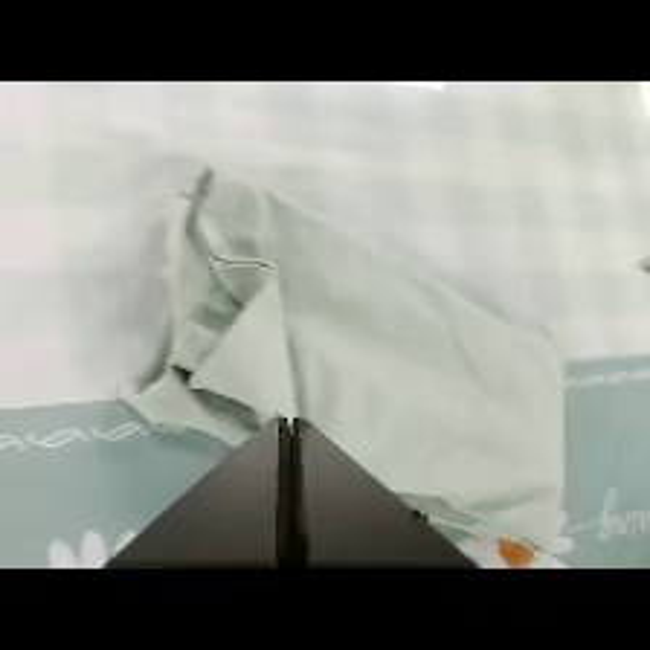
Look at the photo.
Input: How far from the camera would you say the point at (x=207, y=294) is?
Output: Looks like 44.5 cm.
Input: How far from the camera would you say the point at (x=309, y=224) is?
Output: Looks like 49.3 cm.
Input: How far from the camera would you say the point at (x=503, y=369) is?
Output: Looks like 55.3 cm.
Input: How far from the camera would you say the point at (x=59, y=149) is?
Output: Looks like 41.9 cm.
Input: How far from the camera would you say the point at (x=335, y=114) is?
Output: Looks like 52.5 cm.
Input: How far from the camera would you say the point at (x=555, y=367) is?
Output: Looks like 58.1 cm.
